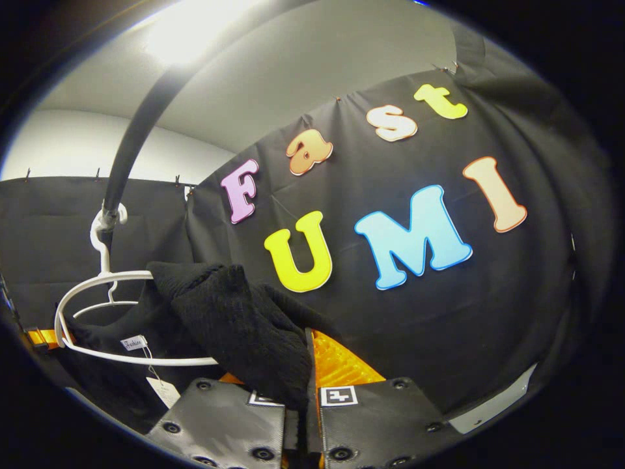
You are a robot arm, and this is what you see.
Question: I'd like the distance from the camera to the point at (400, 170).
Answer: Approximately 66.9 cm

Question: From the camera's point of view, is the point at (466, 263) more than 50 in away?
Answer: Nope

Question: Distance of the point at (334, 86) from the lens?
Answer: Approximately 180.9 cm

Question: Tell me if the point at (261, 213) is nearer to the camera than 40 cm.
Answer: Nope

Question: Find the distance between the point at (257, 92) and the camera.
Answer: Approximately 177.3 cm

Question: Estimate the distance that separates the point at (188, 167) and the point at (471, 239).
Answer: Approximately 313.4 cm

